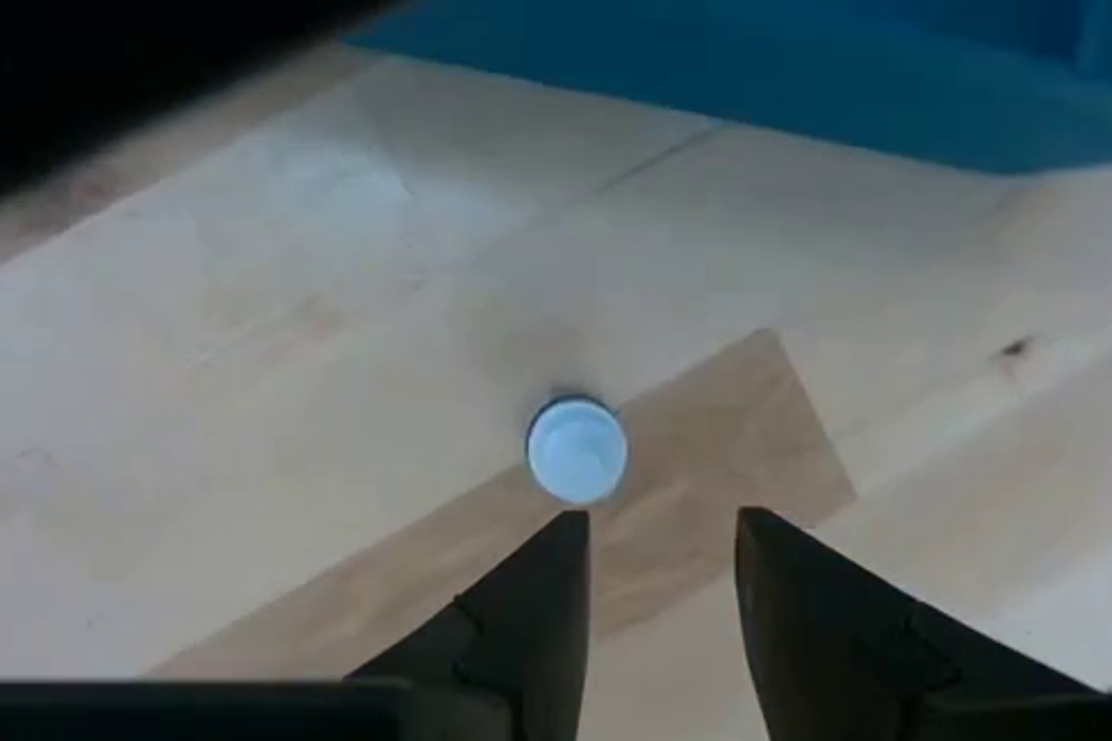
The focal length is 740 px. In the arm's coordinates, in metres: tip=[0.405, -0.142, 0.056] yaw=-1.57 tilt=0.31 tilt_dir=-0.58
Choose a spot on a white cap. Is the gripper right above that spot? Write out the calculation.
White cap: pixel (575, 441)
Going straight down, the gripper lands at: (602, 478)
Error right in the image ~ -0.011 m
Error up in the image ~ 0.013 m
Image right, in the arm's axes = (cos(yaw), sin(yaw)) = (cos(-1.57), sin(-1.57)) = (0.001, -1.000)
Image up, in the arm's axes = (-sin(yaw), cos(yaw)) = (1.000, 0.001)
Move = error right * image right + error up * image up = -0.011 * (0.001, -1.000) + 0.013 * (1.000, 0.001) = (0.013, 0.011) m
New position = tip + move = (0.405, -0.142) + (0.013, 0.011) = (0.418, -0.131) m
Length of the move = sqrt(0.013**2 + 0.011**2) = 0.017 m
Lined up (within 0.02 m)? 0.017 < 0.02, so yes
